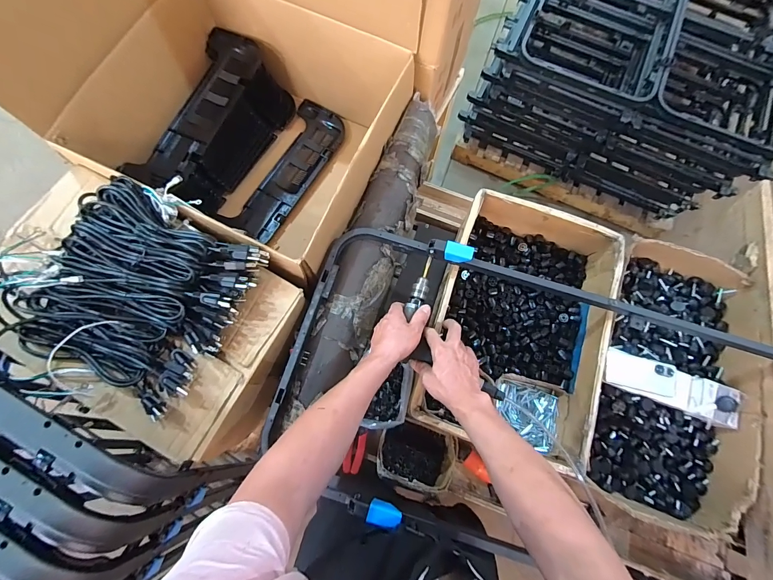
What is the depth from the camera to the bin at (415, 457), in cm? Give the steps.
Edges: (378, 445), (452, 469)
Actual size parallel to the image plane ≈ 17.2 cm
Size in the image = √((452 - 378)² + (469 - 445)²) = 78 px
Focal length ≈ 350 px
Distance = focal length · actual size / size in the image = 350 · 17.2 / 78 = 77.2 cm
